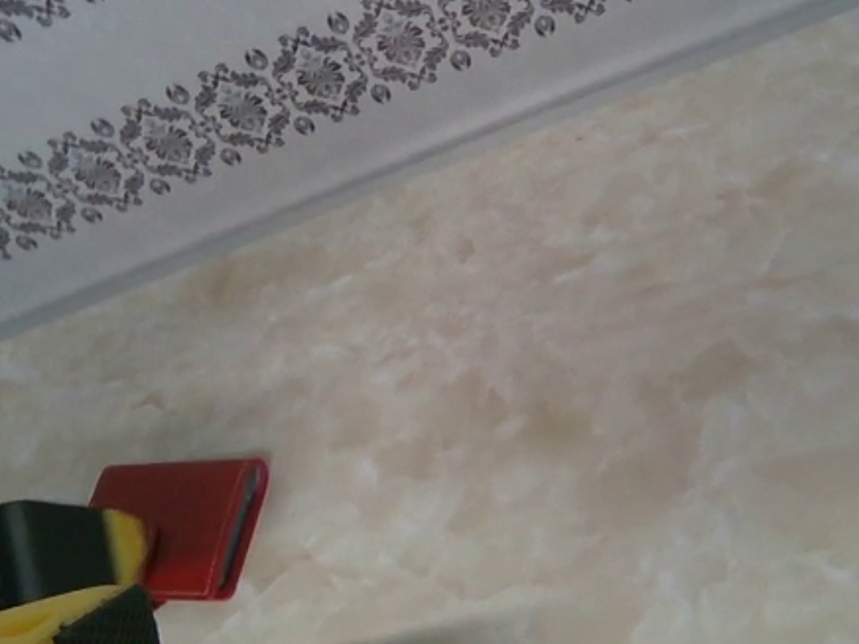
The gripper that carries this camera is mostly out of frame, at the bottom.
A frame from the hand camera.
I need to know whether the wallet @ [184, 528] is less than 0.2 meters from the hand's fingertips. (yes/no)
no
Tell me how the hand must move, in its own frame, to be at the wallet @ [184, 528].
0.179 meters to the left, 0.195 meters down, 0.249 meters forward
